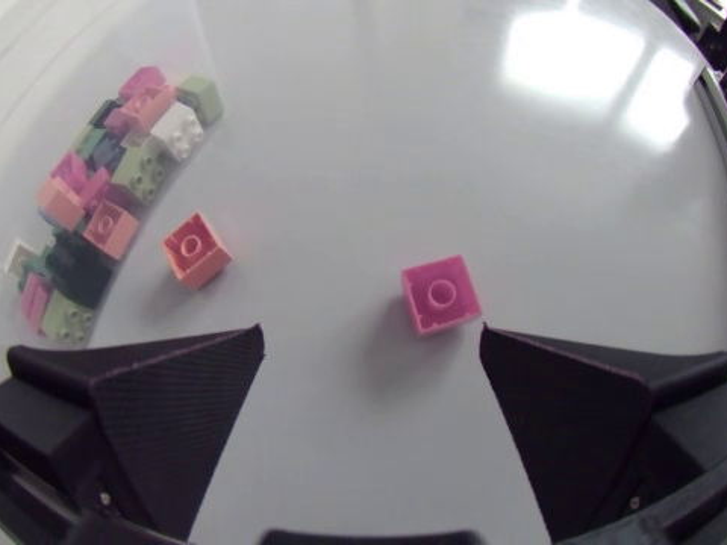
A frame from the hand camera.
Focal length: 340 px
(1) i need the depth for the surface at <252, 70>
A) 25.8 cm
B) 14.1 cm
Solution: A
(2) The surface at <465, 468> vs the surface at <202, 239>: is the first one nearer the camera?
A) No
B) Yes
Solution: B
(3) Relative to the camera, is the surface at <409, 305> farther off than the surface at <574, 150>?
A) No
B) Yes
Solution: A
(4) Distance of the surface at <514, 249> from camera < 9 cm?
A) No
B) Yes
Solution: A
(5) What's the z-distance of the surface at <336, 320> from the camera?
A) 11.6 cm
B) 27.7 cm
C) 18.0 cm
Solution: C
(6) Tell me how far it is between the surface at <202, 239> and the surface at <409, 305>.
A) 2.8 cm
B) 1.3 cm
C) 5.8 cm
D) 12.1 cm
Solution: D
